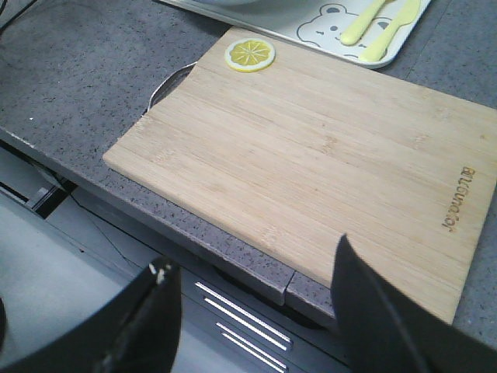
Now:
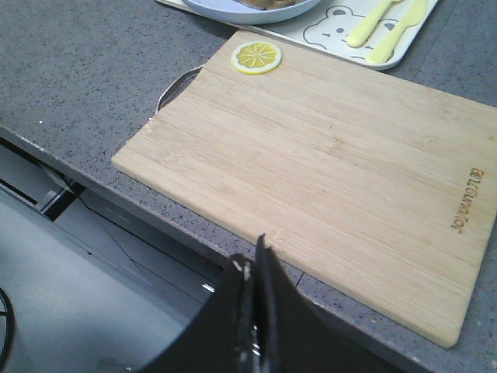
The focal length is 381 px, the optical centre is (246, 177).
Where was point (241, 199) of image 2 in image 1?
[233, 197]
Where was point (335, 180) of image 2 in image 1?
[327, 179]
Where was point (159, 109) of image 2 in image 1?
[151, 107]
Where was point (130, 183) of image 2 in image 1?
[121, 181]
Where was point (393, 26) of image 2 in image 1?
[386, 24]
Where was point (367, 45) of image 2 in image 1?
[361, 43]
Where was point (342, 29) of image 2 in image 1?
[336, 27]
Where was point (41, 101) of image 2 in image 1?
[32, 97]
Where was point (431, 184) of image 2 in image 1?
[423, 183]
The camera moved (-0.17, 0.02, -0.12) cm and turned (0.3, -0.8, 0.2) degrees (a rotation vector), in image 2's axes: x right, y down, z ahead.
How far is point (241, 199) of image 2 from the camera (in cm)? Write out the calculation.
Same point in image 1: (233, 197)
Lens distortion: small
Corrected for the turn = (233, 197) rotated by (-0.3, 0.8, -0.2) degrees = (238, 199)
Disparity in x = 238 - 241 = -3 px, too small to triangulate
Depth ≈ 34.0 cm
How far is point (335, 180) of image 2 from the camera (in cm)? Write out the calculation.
Same point in image 1: (327, 179)
Lens distortion: small
Corrected for the turn = (327, 179) rotated by (-0.3, 0.8, -0.2) degrees = (333, 181)
Disparity in x = 333 - 335 = -2 px, too small to triangulate
Depth ≈ 34.3 cm
